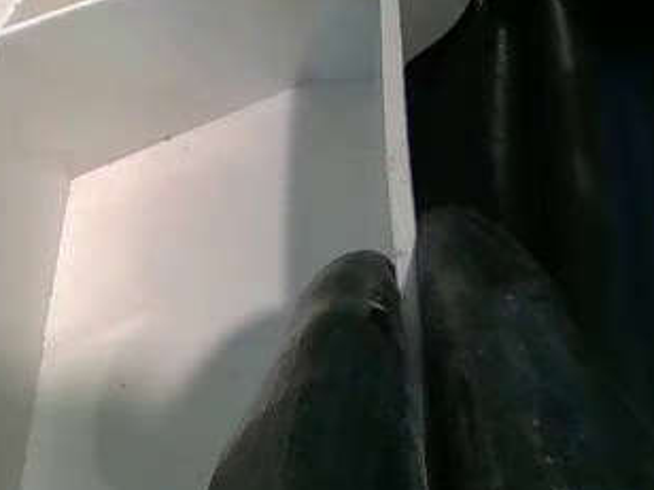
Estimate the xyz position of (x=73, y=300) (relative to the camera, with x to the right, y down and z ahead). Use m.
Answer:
(-0.041, 0.009, 0.138)

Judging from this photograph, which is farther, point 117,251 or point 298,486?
point 117,251

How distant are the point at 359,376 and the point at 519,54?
0.331 ft

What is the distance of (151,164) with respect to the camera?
0.495 feet

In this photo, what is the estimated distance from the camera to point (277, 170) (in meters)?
0.144

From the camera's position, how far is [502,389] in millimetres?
65

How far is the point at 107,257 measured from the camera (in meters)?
0.142

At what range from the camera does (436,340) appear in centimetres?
7.4

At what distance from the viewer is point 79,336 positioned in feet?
0.444

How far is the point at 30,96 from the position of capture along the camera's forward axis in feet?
0.454

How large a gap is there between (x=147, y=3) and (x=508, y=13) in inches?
2.59

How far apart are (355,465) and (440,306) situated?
20 mm

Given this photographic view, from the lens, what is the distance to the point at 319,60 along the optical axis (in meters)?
0.147

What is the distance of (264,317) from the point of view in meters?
0.131

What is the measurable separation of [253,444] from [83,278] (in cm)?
7.9

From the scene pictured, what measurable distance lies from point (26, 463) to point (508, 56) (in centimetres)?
10.4

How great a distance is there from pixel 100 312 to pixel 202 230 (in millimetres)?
21

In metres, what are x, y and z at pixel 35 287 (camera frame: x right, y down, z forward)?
(-0.046, 0.007, 0.136)

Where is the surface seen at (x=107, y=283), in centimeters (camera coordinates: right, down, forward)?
(-3.5, 0.6, 13.9)

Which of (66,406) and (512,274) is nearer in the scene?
(512,274)

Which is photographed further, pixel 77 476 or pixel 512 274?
pixel 77 476
